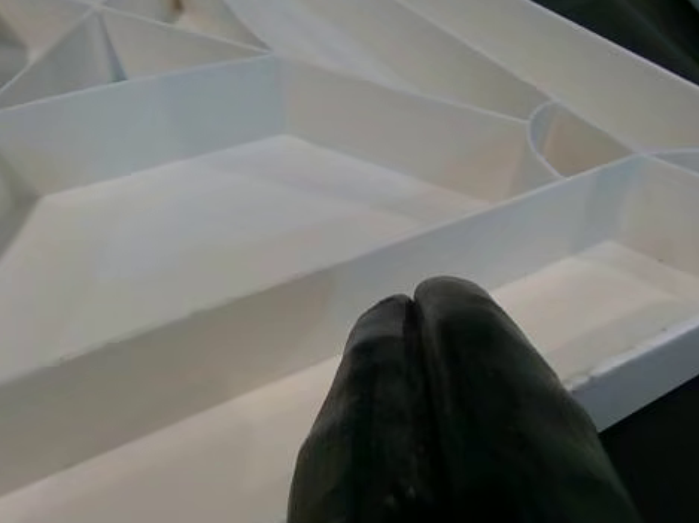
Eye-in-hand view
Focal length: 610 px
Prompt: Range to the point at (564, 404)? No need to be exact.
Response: About 7 centimeters.

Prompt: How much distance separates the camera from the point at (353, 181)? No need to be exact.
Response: About 19 centimeters.

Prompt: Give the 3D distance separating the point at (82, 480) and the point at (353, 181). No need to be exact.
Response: About 11 centimeters.

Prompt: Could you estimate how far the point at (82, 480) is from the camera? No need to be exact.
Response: About 12 centimeters.

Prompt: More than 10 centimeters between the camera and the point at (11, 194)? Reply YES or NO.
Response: YES.

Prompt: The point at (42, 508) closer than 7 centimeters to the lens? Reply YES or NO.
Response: NO.

